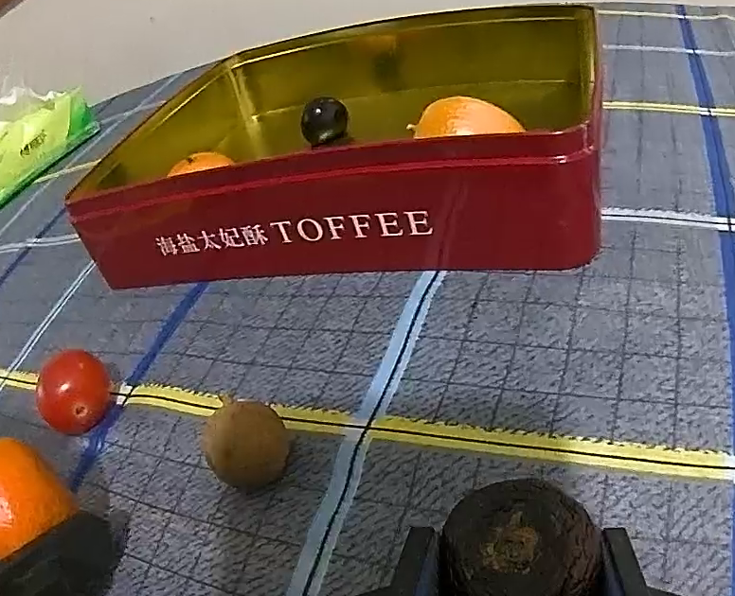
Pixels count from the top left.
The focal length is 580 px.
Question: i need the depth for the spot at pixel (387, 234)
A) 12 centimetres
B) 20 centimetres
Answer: B)

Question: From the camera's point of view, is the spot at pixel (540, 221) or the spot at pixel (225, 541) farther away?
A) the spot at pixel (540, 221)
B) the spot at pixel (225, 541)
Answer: A)

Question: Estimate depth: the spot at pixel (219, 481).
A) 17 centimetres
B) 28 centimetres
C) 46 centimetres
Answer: A)

